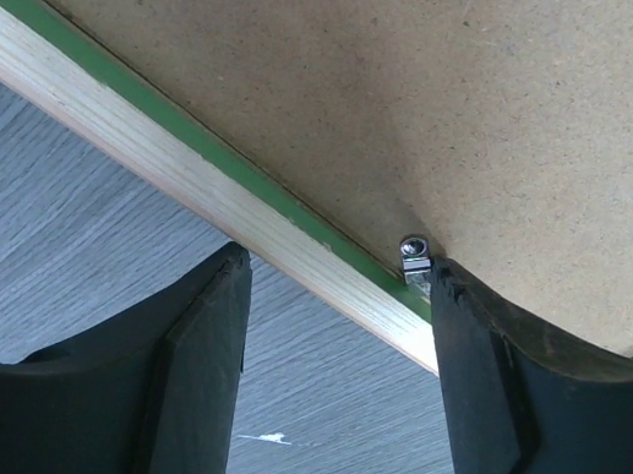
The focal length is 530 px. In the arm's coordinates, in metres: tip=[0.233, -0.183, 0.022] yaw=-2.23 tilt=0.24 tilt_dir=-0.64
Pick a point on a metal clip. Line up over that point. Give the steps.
Metal clip: pixel (414, 244)
Where the gripper would land: (340, 264)
Gap right in the image ≈ 0.020 m
Gap up in the image ≈ 0.009 m
Image right, in the arm's axes = (cos(yaw), sin(yaw)) = (cos(-2.23), sin(-2.23)) = (-0.612, -0.790)
Image up, in the arm's axes = (-sin(yaw), cos(yaw)) = (0.790, -0.612)
Move = gap right × image right + gap up × image up = 0.020 × (-0.612, -0.790) + 0.009 × (0.790, -0.612) = (-0.005, -0.021) m
New position = tip + move = (0.233, -0.183) + (-0.005, -0.021) = (0.228, -0.204) m
Length of the move = √((-0.005)² + (-0.021)²) = 0.022 m
Lined up before moving (within 0.02 m)? 0.022 ≥ 0.02, so no
